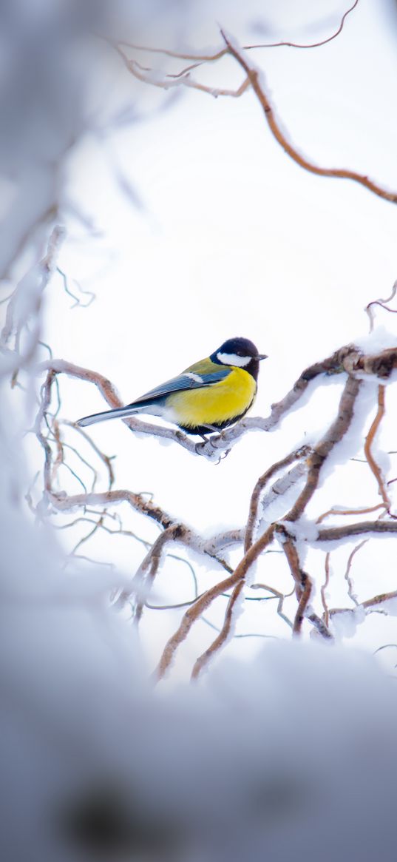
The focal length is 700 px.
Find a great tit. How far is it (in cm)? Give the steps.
Pixel: (202, 391)
Edges: (77, 424), (265, 357)
Span in pixels = √((265 − 77)² + (424 − 357)²) = 200 px
Physical span ≈ 13.0 cm
Depth = focal length × physical span / span in pixels = 700 × 13.0 / 200 = 45.5 cm
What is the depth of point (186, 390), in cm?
46.0
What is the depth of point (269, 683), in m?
0.168
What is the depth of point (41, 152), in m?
0.214
